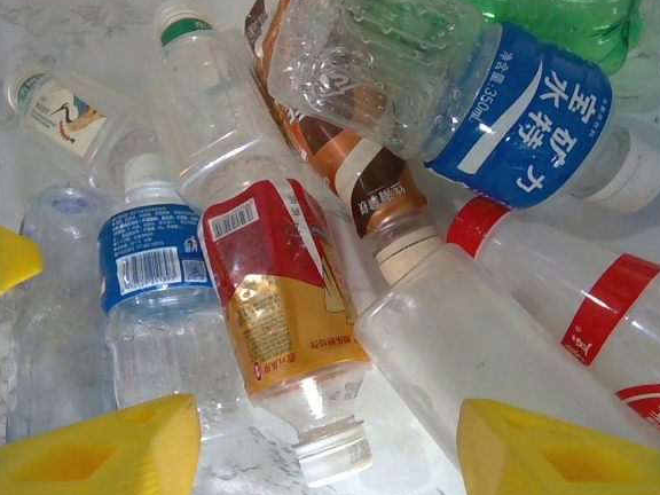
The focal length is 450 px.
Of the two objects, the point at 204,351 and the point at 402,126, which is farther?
the point at 204,351

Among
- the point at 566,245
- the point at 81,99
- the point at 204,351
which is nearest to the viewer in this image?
the point at 566,245

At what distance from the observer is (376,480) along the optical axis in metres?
0.209

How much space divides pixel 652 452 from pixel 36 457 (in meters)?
0.093

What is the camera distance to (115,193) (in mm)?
255

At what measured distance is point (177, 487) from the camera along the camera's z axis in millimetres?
82

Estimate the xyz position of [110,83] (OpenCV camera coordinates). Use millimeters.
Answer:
(-174, -130, 353)

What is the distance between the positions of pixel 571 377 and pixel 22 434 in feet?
1.073

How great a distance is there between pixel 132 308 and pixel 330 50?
14.9 cm

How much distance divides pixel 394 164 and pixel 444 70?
0.061 meters

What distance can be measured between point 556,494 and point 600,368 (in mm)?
119

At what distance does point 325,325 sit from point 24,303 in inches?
10.24

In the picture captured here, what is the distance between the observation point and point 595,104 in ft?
0.513

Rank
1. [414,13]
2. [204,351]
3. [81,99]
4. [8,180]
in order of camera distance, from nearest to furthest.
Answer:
1. [414,13]
2. [204,351]
3. [81,99]
4. [8,180]

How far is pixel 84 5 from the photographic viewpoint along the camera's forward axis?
1.293 ft

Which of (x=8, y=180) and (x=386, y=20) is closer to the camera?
(x=386, y=20)

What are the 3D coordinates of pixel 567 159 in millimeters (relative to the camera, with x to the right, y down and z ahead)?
(84, -31, 160)

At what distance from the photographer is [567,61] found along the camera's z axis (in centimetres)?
15.8

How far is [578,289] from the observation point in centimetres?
16.4

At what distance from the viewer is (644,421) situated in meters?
0.145

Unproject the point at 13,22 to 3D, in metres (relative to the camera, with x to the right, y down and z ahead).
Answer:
(-0.306, -0.218, 0.429)

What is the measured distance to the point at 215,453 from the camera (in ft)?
0.791

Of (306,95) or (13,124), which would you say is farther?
(13,124)
